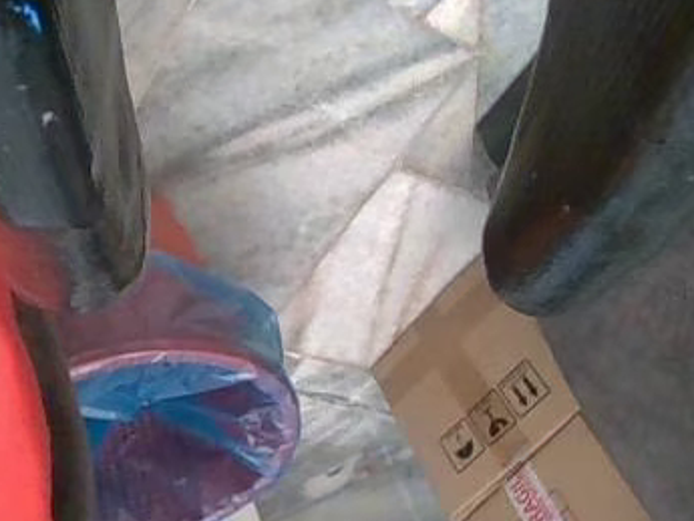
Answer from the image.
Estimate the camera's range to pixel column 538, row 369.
approximately 92 centimeters

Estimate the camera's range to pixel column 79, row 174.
approximately 6 centimeters

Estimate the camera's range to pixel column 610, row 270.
approximately 9 centimeters

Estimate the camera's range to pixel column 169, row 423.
approximately 71 centimeters

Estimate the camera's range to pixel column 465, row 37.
approximately 79 centimeters

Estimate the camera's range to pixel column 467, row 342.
approximately 99 centimeters

